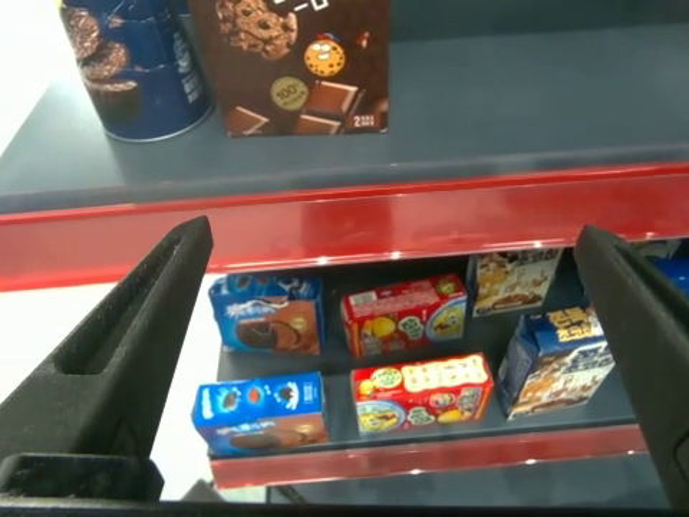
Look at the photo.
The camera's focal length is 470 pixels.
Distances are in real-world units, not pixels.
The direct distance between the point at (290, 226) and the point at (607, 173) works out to 16.1cm.
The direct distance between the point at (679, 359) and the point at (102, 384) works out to 10.0cm.
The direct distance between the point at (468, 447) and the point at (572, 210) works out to 36.9cm.
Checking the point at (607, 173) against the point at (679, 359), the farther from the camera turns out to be the point at (607, 173).
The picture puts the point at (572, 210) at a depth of 24.0cm.
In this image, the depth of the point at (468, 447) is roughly 52.2cm.
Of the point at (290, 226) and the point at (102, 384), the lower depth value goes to the point at (102, 384).
